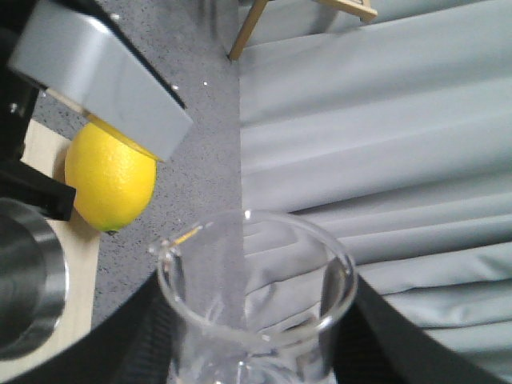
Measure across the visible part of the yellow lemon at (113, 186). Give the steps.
True size ≈ 6.5 cm
Opposite edges: (66, 159), (145, 205)
Size in pixels = √((145 − 66)² + (205 − 159)²) = 91 px
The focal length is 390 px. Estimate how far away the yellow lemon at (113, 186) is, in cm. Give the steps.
Depth = focal length × true size / size in pixels = 390 × 6.5 / 91 = 27.9 cm
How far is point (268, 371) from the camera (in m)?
0.087
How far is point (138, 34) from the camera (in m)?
0.466
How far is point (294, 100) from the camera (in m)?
0.720
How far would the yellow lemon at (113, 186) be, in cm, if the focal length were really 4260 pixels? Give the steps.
Depth = focal length × true size / size in pixels = 4260 × 6.5 / 91 = 304.3 cm
